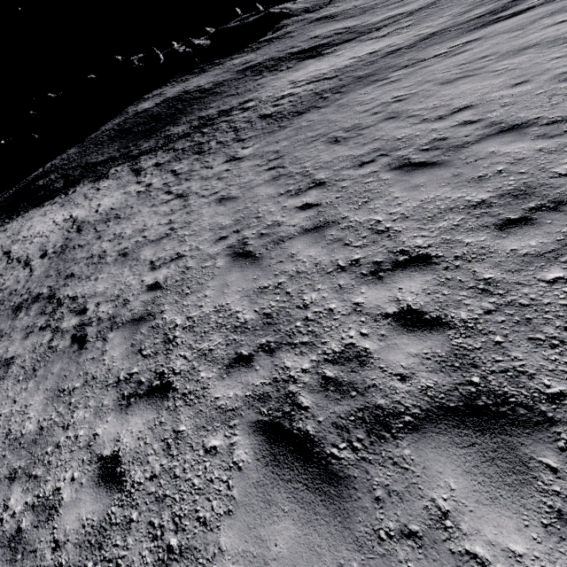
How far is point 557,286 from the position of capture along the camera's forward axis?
115 inches

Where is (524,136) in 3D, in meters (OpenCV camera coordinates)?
(4.37, -2.66, 5.14)

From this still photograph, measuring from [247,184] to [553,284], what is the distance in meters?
8.61

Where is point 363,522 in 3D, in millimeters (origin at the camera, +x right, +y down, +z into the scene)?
(623, 1854, 2201)

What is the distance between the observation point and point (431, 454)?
234 cm

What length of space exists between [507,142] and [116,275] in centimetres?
990

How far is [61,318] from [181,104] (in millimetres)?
34046

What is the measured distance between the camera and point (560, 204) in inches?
145

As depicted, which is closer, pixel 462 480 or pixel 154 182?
pixel 462 480

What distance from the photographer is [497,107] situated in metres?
6.44

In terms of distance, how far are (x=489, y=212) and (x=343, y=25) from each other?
45.0 metres

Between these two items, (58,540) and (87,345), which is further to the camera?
(87,345)

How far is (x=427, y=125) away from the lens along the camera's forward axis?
23.9 ft

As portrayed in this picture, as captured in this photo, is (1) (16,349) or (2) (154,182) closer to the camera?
(1) (16,349)

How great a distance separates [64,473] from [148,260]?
5.63 m

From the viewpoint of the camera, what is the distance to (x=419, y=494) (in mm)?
2184

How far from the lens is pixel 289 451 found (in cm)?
281

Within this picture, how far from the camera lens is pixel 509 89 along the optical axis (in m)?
6.92

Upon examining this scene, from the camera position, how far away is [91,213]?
16.9 metres

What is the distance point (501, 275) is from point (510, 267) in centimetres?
16

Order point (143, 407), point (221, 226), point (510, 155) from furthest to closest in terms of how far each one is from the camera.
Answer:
point (221, 226) → point (510, 155) → point (143, 407)

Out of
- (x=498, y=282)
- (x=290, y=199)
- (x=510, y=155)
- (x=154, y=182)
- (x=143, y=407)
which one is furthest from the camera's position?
(x=154, y=182)

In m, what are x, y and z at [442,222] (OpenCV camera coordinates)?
(2.43, -0.93, 4.33)
